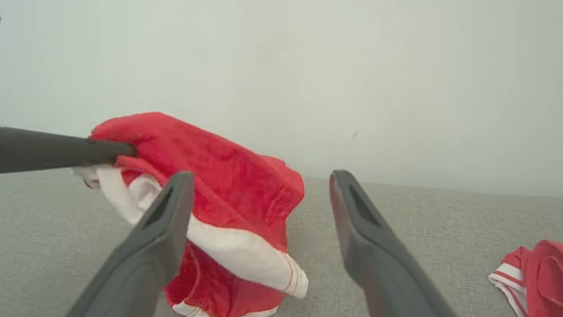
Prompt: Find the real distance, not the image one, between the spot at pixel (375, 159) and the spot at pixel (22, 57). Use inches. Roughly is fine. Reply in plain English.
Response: As the crow flies, the spot at pixel (375, 159) to the spot at pixel (22, 57) is 30 in.

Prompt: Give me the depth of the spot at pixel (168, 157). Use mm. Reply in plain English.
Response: Along the camera's viewing axis, the spot at pixel (168, 157) is 218 mm out.

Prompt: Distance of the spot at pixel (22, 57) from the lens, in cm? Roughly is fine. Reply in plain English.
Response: The distance between the lens and the spot at pixel (22, 57) is 70 cm.

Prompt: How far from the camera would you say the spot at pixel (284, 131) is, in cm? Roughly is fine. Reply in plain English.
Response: Seen from the camera, the spot at pixel (284, 131) lies at a depth of 61 cm.

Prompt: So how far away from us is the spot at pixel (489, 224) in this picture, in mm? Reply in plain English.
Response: The z-distance from the camera to the spot at pixel (489, 224) is 366 mm.

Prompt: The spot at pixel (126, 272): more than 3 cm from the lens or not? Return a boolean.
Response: True

